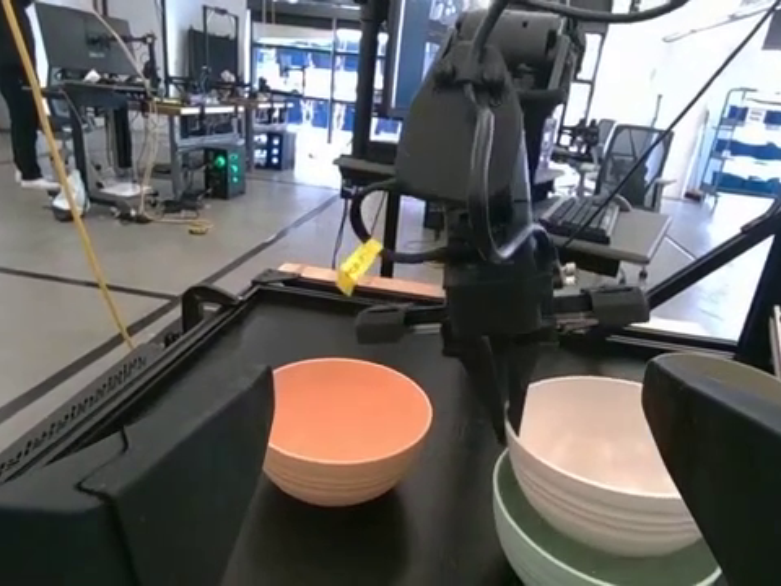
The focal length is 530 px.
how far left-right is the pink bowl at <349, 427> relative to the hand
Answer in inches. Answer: Roughly 2.7 in left for the pink bowl at <349, 427>.
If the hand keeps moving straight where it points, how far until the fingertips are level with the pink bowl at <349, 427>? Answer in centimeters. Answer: Roughly 30.8 cm.
